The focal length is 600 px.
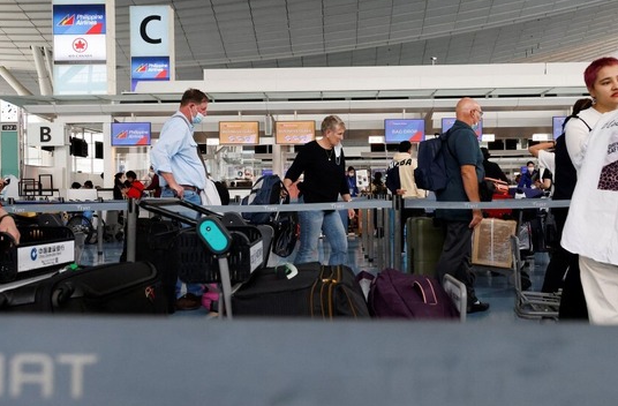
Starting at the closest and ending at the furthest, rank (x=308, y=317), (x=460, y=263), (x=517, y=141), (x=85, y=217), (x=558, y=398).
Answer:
(x=558, y=398)
(x=308, y=317)
(x=460, y=263)
(x=85, y=217)
(x=517, y=141)

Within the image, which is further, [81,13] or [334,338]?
[81,13]

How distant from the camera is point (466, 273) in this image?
15.5 ft

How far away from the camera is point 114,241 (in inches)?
495

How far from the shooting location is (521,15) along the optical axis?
30.8 metres

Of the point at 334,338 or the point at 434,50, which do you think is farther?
the point at 434,50

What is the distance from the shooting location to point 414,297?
2.31 m

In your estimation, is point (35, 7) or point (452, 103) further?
point (35, 7)

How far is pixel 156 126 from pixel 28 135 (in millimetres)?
3350

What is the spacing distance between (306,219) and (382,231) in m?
2.10

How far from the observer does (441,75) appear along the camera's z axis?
52.2 feet

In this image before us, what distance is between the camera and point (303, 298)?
81.9 inches

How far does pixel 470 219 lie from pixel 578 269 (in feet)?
6.28

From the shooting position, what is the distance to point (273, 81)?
1533 cm

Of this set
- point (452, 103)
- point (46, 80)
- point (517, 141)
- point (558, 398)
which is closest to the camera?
point (558, 398)

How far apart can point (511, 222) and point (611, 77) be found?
320 centimetres

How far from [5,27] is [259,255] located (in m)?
29.7

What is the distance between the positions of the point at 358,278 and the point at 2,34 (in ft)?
102

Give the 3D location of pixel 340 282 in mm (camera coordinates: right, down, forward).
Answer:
(114, 280, 2141)

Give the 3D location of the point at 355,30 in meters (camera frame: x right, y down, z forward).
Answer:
(2.39, -8.79, 30.67)

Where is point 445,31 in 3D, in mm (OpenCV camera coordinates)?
(7299, -9129, 31918)

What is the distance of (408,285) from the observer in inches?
92.5

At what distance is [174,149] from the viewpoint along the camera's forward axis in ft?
14.8
